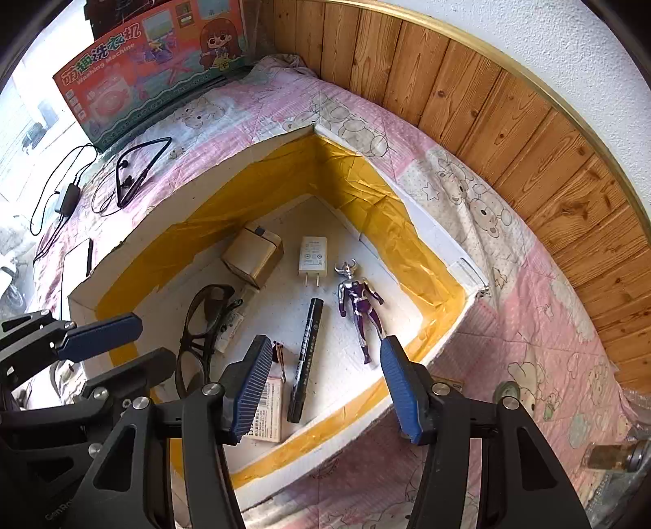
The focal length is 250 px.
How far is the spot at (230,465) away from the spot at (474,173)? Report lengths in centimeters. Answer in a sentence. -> As the crow flies, the spot at (230,465) to the spot at (474,173) is 56.3 cm.
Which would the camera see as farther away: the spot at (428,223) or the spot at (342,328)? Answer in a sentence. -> Of the spot at (428,223) and the spot at (342,328), the more remote from the camera is the spot at (342,328).
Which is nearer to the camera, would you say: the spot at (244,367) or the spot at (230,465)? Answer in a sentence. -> The spot at (244,367) and the spot at (230,465) differ in depth, and the closer of them is the spot at (244,367).
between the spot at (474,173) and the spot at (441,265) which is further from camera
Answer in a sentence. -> Out of the spot at (474,173) and the spot at (441,265), the one further from the camera is the spot at (474,173).
